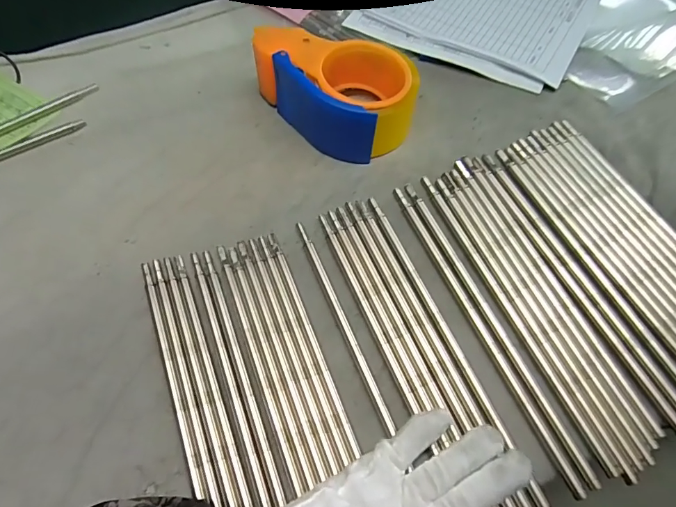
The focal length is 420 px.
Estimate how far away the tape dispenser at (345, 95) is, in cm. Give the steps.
Edge pixels: (258, 84), (419, 84)
True size ≈ 14.1 cm
Size in pixels = 419 − 258 = 161 px
Distance from the camera = focal length × true size ÷ size in pixels = 420 × 14.1 ÷ 161 = 36.8 cm
